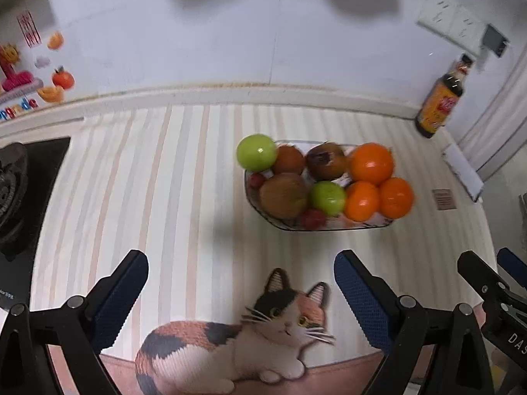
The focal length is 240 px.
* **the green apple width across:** 5.7 centimeters
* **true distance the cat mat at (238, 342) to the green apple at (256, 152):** 25.7 centimeters
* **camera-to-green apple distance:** 31.7 centimeters
